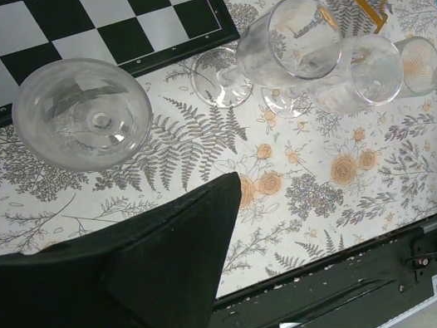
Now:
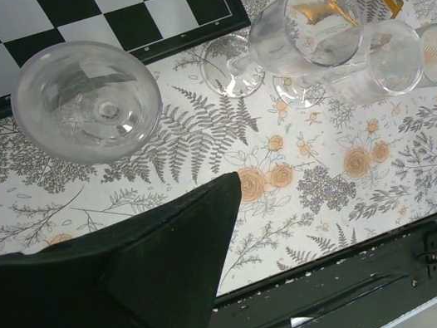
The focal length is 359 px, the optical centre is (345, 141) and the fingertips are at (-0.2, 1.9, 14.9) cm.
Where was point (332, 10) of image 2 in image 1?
[317, 24]
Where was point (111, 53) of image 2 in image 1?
[104, 68]
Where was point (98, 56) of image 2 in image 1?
[91, 71]
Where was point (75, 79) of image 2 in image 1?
[70, 92]
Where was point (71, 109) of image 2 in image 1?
[64, 119]
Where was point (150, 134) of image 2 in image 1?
[141, 144]
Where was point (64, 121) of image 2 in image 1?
[58, 131]
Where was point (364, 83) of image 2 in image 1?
[347, 94]
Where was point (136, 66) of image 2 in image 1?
[127, 79]
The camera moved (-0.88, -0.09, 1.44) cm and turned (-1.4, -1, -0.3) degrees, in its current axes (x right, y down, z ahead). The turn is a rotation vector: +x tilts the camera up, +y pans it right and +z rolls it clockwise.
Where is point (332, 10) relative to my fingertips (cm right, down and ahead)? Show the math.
In image 1: (317, 24)
Lens distortion: small
Corrected for the turn = (317, 24) rotated by (1.4, 1, 0.3) degrees = (324, 14)
Shift in x = 324 - 332 = -8 px, too small to triangulate
Estimated depth ≈ 22.0 cm
Right of the camera = (x - centre x) × depth / focal length = (332 - 345) × 22.0 / 359 = -0.8 cm
Down from the camera = (y - centre y) × depth / focal length = (10 - 141) × 22.0 / 359 = -8.0 cm
From the fingertips = (right, down, depth) - fingertips = (-0.8, -8.0, 22.0) - (-0.2, 1.9, 14.9) = (-0.6, -9.9, 7.1) cm
Between the fingers? no
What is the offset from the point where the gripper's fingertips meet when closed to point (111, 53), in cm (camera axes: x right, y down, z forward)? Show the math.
In image 1: (104, 68)
Lens distortion: small
Corrected for the turn = (104, 68) rotated by (1.4, 1, 0.3) degrees = (112, 58)
Shift in y = 58 - 53 = 5 px, too small to triangulate
Estimated depth ≈ 15.6 cm
Right of the camera ≈ -10.3 cm
Down from the camera ≈ -3.9 cm
From the fingertips = (right, down, depth) - fingertips = (-10.3, -3.9, 15.6) - (-0.2, 1.9, 14.9) = (-10.1, -5.8, 0.7) cm
Between the fingers? no
